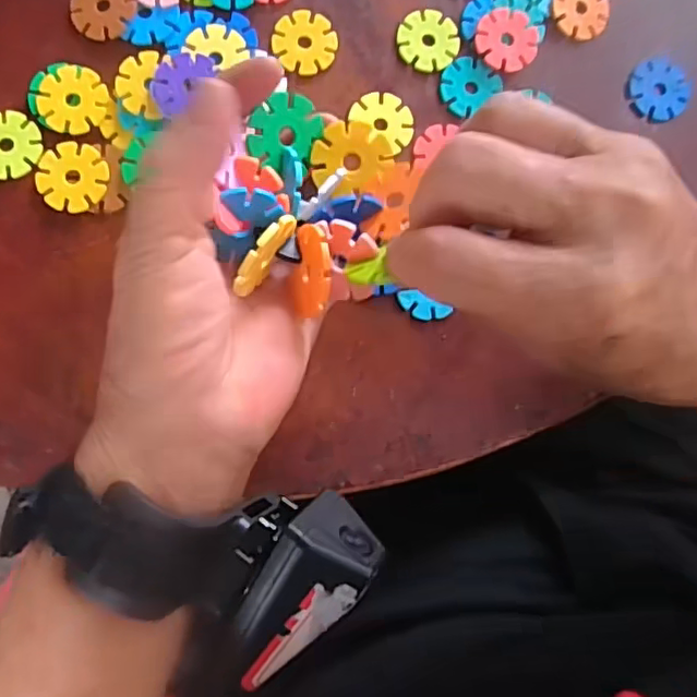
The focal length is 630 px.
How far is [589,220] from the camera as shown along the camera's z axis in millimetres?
163

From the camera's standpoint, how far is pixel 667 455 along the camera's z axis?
368 mm

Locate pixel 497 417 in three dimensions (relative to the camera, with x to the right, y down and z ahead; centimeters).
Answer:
(7.0, 3.2, 30.7)

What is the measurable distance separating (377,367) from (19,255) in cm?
17.2

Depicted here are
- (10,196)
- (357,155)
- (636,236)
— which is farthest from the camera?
(10,196)

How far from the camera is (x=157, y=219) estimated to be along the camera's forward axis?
0.175 m

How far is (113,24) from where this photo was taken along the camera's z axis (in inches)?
11.04

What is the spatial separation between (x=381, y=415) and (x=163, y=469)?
130mm

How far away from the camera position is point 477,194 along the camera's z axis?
0.557ft

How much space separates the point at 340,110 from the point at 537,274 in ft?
0.588

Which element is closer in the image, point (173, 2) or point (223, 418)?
point (223, 418)

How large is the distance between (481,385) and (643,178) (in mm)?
150

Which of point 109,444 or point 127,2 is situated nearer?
point 109,444

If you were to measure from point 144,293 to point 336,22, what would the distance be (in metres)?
0.200

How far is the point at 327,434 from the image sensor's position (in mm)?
290

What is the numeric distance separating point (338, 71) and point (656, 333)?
205 millimetres

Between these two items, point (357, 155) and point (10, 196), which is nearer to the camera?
point (357, 155)

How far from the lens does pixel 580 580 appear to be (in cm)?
29.6

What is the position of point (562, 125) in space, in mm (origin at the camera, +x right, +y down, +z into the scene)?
(58, -61, 174)

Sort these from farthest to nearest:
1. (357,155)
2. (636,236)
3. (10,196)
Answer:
(10,196) → (357,155) → (636,236)

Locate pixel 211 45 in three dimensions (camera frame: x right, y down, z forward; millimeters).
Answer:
(-65, -143, 285)

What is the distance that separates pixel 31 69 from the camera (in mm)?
274

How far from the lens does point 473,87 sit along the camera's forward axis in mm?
315
